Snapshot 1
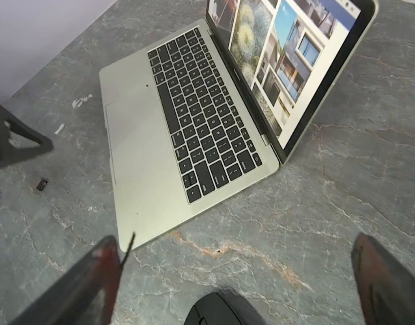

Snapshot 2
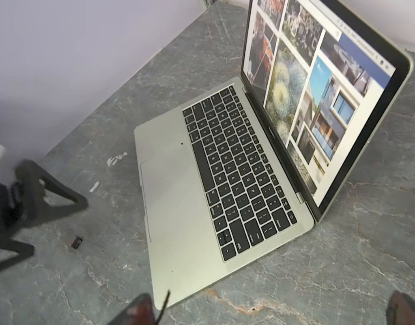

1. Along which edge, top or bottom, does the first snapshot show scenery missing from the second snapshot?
bottom
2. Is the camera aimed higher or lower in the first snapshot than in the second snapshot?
lower
